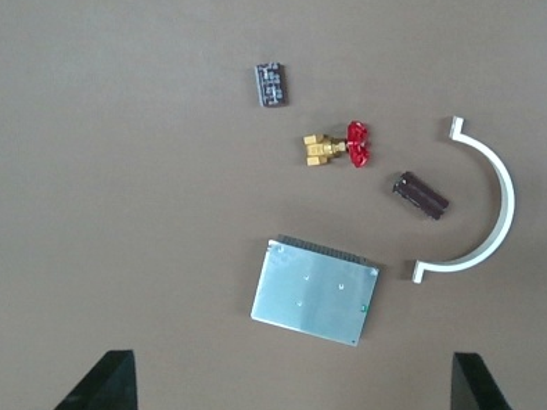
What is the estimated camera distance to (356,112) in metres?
0.617

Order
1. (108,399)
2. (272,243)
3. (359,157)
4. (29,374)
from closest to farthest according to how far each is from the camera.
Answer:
(108,399) < (359,157) < (272,243) < (29,374)

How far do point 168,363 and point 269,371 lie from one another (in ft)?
0.425

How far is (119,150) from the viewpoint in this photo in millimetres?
667

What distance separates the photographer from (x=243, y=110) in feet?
2.087

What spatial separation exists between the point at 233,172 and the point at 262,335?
0.208m

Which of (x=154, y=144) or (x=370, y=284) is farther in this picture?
(x=154, y=144)

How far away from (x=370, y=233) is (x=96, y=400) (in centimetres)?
53.3

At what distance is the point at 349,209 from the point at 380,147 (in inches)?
3.26

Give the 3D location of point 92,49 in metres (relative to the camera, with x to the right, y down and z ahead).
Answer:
(-0.213, -0.185, 0.649)

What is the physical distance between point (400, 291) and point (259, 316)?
0.565 ft

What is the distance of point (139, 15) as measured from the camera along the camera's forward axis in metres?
0.634

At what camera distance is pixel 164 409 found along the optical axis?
2.362 feet

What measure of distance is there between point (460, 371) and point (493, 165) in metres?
0.515

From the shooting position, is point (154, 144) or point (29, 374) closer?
point (154, 144)

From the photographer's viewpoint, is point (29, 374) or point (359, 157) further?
point (29, 374)

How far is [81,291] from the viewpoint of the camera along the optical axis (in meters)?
0.707

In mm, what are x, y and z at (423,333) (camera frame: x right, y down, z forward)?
(185, 157, 652)

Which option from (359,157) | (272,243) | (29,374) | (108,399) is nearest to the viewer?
(108,399)

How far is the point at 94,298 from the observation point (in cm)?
70.6

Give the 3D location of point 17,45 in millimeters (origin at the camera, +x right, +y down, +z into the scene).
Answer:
(-304, -192, 661)

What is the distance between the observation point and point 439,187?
0.618m

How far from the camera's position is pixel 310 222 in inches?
25.54
